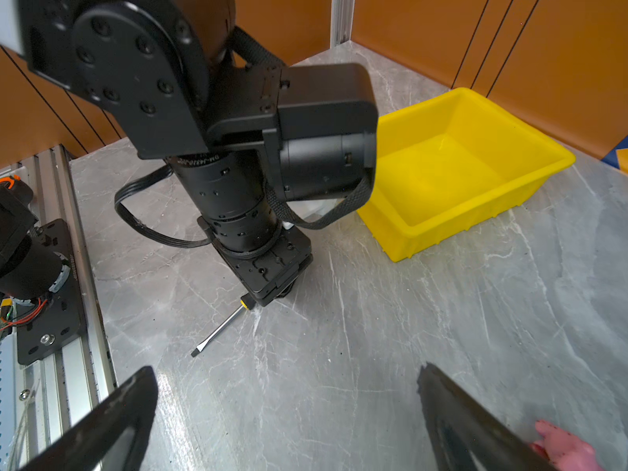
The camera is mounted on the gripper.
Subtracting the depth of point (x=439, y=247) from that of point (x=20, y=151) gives 0.089 m.
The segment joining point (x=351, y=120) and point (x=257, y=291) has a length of 0.143 m.
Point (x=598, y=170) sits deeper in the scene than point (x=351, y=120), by 0.303 m.
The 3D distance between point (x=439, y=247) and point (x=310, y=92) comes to 0.297 m.
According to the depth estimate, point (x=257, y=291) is 0.214 m from the camera.
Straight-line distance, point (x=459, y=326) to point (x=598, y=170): 0.344 m.
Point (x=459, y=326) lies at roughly 0.310 m from the camera.
